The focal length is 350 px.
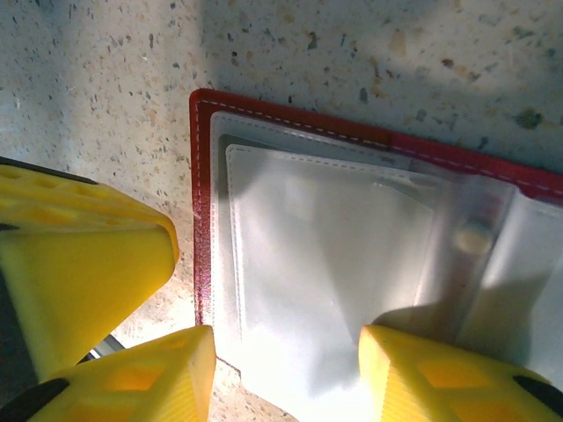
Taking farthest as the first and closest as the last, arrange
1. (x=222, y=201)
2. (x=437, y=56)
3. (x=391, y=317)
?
(x=222, y=201)
(x=391, y=317)
(x=437, y=56)

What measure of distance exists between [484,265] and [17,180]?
0.119 m

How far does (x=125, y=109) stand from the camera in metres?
0.129

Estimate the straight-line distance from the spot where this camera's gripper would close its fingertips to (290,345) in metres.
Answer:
0.023

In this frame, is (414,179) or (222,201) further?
(222,201)

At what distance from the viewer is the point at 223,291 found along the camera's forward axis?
0.125m

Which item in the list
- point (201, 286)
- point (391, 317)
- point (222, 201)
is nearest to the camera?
point (391, 317)

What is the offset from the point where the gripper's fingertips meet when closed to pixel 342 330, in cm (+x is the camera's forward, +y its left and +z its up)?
(0.4, -1.6, 0.2)

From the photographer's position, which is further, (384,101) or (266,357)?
(266,357)

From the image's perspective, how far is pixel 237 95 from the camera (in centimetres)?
9.5

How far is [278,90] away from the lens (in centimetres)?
8.7

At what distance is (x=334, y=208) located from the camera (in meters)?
0.084

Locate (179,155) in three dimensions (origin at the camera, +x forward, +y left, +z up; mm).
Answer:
(119, 36, 21)

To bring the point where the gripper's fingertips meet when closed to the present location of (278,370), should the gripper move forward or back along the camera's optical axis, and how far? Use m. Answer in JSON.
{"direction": "forward", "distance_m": 0.031}

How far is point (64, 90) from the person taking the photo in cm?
15.1

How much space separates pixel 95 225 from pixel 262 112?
1.94 inches

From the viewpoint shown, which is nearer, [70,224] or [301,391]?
[70,224]

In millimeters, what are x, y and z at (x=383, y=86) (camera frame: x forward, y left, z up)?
(72, -21, 27)

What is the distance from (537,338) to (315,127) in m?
0.064

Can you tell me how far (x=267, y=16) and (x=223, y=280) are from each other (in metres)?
0.084

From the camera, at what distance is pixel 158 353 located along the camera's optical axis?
73mm

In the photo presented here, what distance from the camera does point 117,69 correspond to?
12.3 centimetres

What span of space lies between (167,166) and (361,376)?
94 millimetres

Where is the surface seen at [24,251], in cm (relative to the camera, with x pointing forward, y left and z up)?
(6.5, 5.0, -0.7)

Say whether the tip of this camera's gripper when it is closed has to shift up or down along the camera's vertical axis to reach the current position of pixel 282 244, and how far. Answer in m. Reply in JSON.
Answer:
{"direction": "up", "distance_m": 0.026}

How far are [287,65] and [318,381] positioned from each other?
0.096 meters

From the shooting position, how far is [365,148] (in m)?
0.075
